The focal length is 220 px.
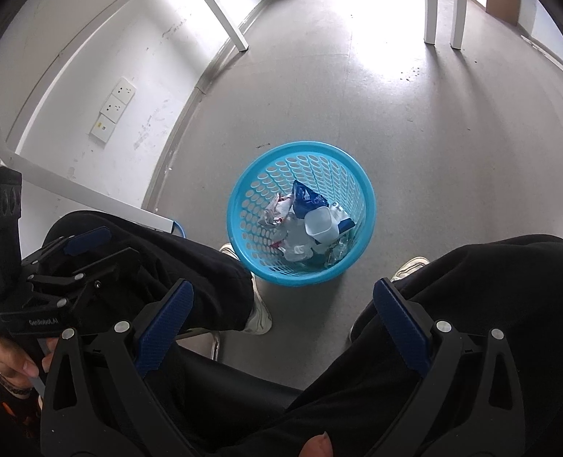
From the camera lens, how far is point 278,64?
84.4 centimetres

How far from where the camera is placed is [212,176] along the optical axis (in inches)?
31.22

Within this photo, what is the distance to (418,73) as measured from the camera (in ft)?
1.987

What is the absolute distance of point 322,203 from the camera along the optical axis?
49.7 cm

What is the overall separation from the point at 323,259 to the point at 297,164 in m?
0.222

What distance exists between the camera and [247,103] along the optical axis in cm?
83.2

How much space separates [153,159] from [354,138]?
79.5cm

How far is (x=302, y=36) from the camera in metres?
0.859

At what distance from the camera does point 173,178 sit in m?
0.868

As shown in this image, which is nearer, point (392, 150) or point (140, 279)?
point (140, 279)

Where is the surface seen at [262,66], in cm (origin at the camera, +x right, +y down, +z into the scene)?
(-9.4, -78.1, 87.6)

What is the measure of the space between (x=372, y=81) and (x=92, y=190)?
39.97 inches

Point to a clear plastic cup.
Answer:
(319,225)

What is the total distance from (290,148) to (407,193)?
36.6 cm

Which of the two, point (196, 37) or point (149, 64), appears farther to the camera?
point (196, 37)

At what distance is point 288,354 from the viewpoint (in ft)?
1.834

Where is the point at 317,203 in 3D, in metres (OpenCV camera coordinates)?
(0.078, -0.055, 0.486)

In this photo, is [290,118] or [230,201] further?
[290,118]
